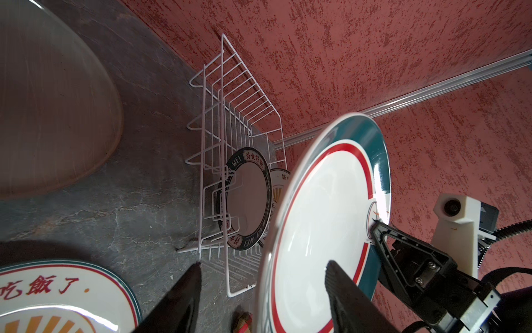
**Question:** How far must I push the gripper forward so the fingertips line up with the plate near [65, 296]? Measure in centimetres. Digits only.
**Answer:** 4.3

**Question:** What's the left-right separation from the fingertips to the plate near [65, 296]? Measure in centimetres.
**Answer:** left 18.9

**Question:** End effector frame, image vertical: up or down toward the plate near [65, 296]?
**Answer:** down

